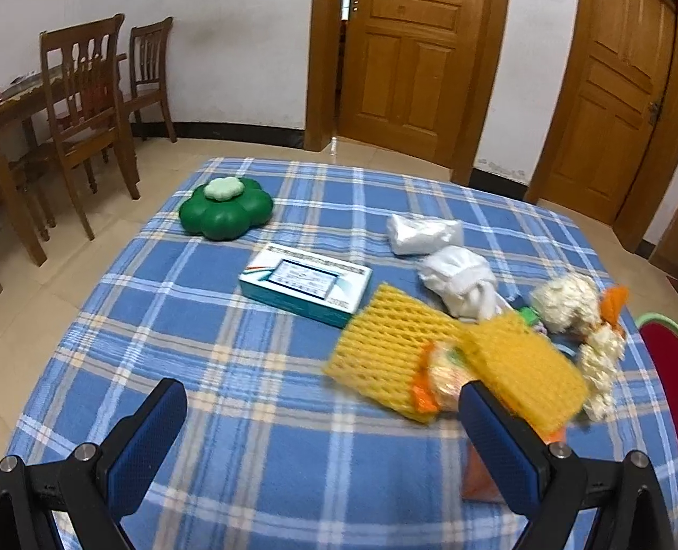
(1) Guess how far point (292, 210) is from the lens. (Unit: cm)
Solution: 34.2 centimetres
(2) how far away is point (388, 91) from the camera in this shot
(Unit: cm)
Solution: 176.9 centimetres
(3) Let me check the distance from point (236, 301) to point (292, 210). (Unit: cm)
Solution: 13.8 centimetres
(4) How far is point (265, 250) from where the picture was taken? (Unit: cm)
Solution: 25.8 centimetres
